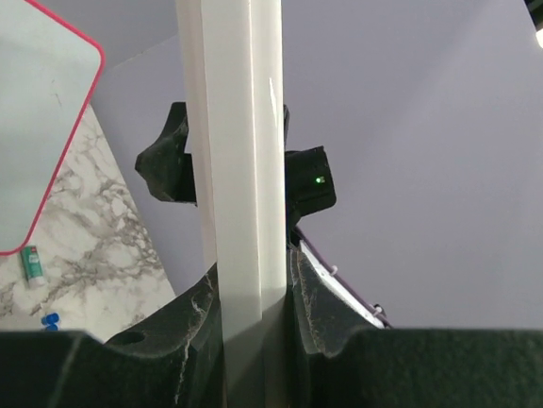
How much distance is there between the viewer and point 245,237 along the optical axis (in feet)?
0.300

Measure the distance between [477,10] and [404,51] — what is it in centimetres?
16.5

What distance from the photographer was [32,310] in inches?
22.87

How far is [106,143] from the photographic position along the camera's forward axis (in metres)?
0.956

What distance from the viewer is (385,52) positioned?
0.874 meters

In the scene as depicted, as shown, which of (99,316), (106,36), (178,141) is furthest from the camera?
(106,36)

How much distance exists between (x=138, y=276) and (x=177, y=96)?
0.419 metres

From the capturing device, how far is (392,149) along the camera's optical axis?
2.931 ft

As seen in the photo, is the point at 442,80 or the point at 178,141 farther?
the point at 442,80

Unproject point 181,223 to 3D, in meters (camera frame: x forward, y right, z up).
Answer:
(0.988, -0.215, -0.046)

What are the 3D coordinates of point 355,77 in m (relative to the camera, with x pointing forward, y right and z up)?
(0.890, 0.185, 0.275)

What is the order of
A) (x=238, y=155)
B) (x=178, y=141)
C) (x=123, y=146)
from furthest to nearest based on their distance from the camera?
(x=123, y=146) → (x=178, y=141) → (x=238, y=155)

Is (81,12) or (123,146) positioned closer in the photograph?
(81,12)

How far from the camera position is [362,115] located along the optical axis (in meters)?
0.896

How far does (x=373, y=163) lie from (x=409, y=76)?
0.656 feet

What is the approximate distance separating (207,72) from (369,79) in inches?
34.13

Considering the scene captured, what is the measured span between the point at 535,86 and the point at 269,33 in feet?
3.124

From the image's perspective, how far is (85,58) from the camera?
523 mm

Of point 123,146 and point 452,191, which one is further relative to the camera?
point 123,146

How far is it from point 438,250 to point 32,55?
2.700 feet

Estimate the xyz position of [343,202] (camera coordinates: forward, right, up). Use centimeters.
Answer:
(92.4, 16.4, 0.3)

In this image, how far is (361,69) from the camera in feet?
2.905

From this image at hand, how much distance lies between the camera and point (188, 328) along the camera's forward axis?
0.079 meters
